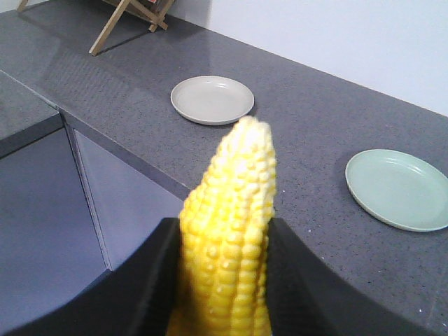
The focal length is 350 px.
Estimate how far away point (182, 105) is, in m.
0.824
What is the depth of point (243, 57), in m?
1.039
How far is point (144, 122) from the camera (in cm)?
78.0
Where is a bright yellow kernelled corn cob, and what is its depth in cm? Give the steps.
Location: (226, 213)
Edges: (181, 225), (267, 228)
Size in pixels = sqrt((267 - 181)**2 + (228 - 225)**2) = 86 px
True size ~ 2.7 cm
Depth = focal length * true size / size in pixels = 350 * 2.7 / 86 = 11.0 cm
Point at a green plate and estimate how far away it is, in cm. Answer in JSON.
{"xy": [399, 188], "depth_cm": 65.0}
